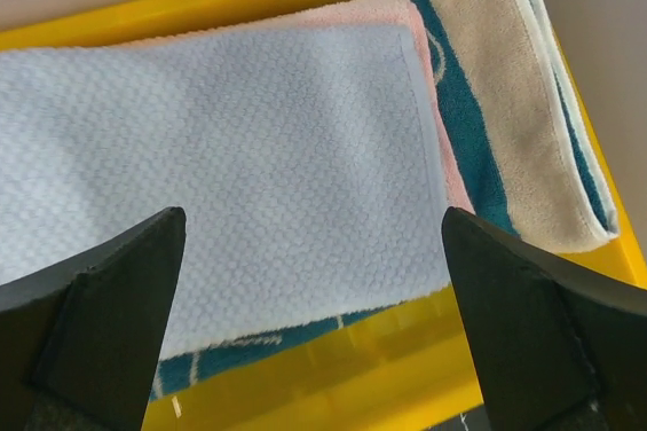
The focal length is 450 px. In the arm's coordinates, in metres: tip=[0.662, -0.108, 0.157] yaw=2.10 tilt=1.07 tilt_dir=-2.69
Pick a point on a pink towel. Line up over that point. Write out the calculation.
Pink towel: pixel (388, 9)
Where the gripper would land: (299, 227)
Gap right in the image ≈ 0.044 m
Gap up in the image ≈ 0.106 m
Image right, in the arm's axes = (cos(yaw), sin(yaw)) = (cos(2.10), sin(2.10)) = (-0.505, 0.863)
Image up, in the arm's axes = (-sin(yaw), cos(yaw)) = (-0.863, -0.505)
Move = gap right × image right + gap up × image up = 0.044 × (-0.505, 0.863) + 0.106 × (-0.863, -0.505) = (-0.114, -0.016) m
New position = tip + move = (0.662, -0.108) + (-0.114, -0.016) = (0.548, -0.124) m
Length of the move = √((-0.114)² + (-0.016)²) = 0.115 m
Lined up before moving (within 0.02 m)? 0.115 ≥ 0.02, so no
